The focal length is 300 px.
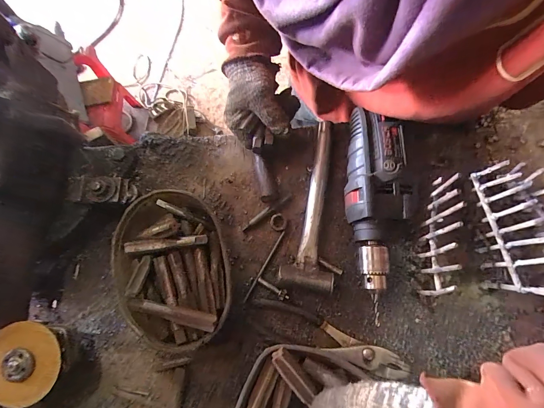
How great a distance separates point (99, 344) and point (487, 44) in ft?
1.692

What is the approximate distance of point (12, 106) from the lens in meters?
0.323

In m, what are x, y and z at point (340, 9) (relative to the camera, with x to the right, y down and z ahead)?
(0.048, -0.137, 0.212)

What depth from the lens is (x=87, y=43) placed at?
1.258 metres

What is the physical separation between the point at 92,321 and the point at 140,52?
1.527 m

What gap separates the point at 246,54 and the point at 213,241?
0.248 metres

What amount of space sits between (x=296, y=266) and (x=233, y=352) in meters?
0.135

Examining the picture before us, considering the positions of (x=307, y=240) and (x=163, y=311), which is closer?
(x=163, y=311)

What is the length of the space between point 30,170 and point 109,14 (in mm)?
1518

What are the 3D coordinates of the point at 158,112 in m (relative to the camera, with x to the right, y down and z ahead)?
(-0.541, -0.436, 1.433)

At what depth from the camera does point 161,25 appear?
1575 mm

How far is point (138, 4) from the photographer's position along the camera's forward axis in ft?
5.120

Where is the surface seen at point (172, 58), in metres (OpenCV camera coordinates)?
(-0.508, -0.742, 1.538)

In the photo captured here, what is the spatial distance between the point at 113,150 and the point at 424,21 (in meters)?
0.420

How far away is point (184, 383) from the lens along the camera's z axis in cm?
36.2

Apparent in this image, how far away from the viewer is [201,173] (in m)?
0.459

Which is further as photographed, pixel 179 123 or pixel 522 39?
pixel 179 123

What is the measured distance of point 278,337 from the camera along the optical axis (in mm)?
386

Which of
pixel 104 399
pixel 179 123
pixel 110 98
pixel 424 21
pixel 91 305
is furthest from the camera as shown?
pixel 179 123

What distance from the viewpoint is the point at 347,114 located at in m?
0.499

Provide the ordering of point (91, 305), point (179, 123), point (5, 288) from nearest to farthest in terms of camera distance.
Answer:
point (5, 288) → point (91, 305) → point (179, 123)

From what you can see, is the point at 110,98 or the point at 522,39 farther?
the point at 110,98

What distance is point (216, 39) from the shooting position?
5.103 ft
